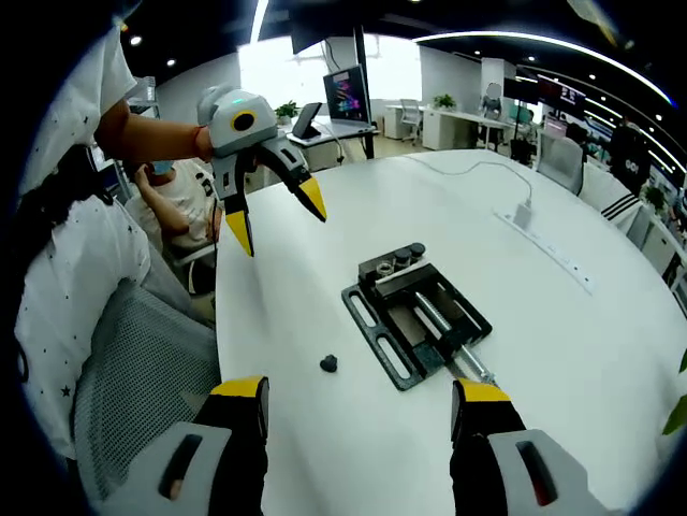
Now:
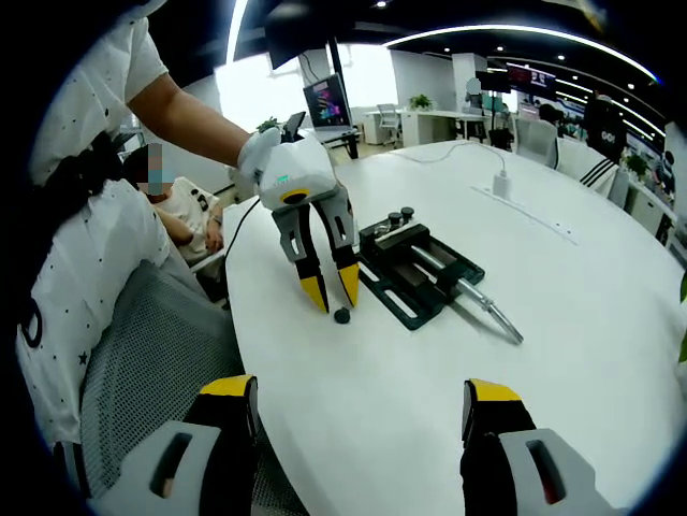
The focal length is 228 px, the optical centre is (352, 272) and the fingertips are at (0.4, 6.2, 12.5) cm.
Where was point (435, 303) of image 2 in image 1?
[431, 366]
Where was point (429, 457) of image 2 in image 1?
out of view
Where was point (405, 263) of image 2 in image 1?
[405, 308]
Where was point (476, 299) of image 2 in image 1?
[476, 371]
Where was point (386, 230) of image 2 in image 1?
[390, 270]
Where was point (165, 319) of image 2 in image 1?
[145, 344]
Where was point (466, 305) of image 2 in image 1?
[465, 371]
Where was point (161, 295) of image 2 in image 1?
[141, 316]
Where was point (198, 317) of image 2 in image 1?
[181, 337]
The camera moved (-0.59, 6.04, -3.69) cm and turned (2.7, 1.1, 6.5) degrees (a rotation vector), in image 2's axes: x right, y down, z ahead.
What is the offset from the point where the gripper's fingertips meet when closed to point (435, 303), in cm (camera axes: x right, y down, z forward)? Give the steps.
In image 1: (431, 366)
Lens distortion: too large to triangulate
Estimated depth ≈ 23.5 cm
Right of the camera ≈ 8.9 cm
Down from the camera ≈ 3.4 cm
From the fingertips = (right, down, depth) - fingertips = (8.9, 3.4, 23.5) - (0.4, 6.2, 12.5) = (8.5, -2.8, 11.0) cm
Would closing now pinch that exact spot? no
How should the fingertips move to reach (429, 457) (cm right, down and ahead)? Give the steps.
In image 1: out of view, so can't triangulate
Estimated depth ≈ 13.7 cm
Right of the camera ≈ 6.5 cm
Down from the camera ≈ 15.5 cm
From the fingertips = (right, down, depth) - fingertips = (6.5, 15.5, 13.7) - (0.4, 6.2, 12.5) = (6.1, 9.3, 1.2) cm
Would closing now pinch that exact spot? no
